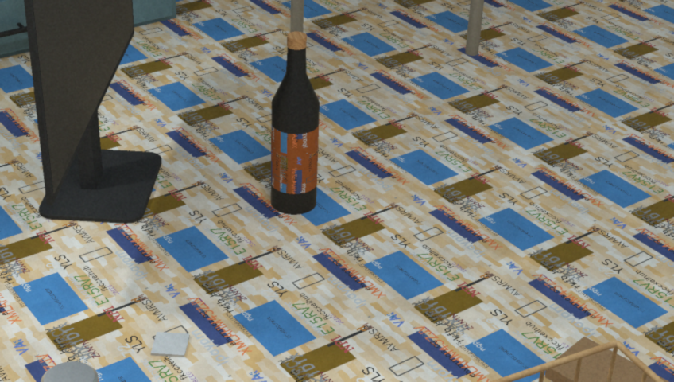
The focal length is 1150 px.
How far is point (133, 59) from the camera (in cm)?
236.2
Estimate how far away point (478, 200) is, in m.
1.939
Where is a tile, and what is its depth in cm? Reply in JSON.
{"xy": [170, 344], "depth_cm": 158.2}
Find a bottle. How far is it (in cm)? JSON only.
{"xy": [295, 134], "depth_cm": 180.4}
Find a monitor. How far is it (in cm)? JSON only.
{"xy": [68, 111], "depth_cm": 166.3}
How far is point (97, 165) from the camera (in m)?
1.908
